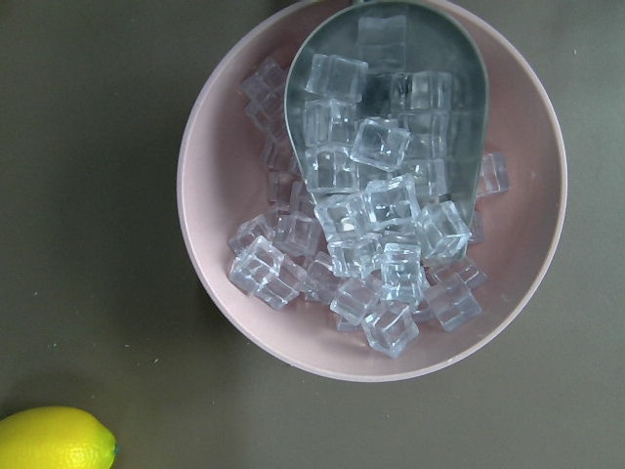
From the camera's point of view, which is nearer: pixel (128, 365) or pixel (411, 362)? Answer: Pixel (411, 362)
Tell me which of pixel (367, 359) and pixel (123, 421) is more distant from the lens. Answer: Pixel (123, 421)
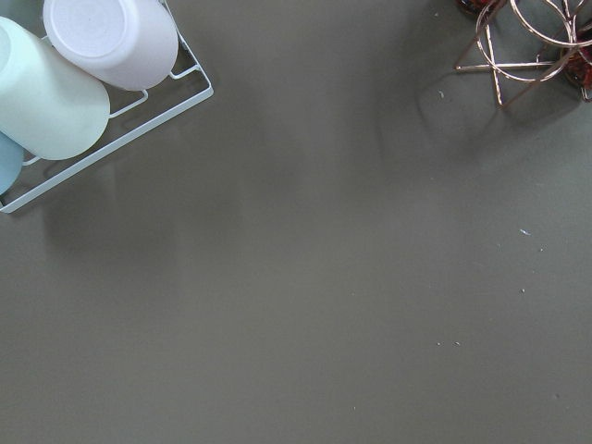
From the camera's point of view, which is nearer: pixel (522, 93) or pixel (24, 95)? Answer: Pixel (24, 95)
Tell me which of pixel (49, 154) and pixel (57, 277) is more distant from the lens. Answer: Pixel (57, 277)
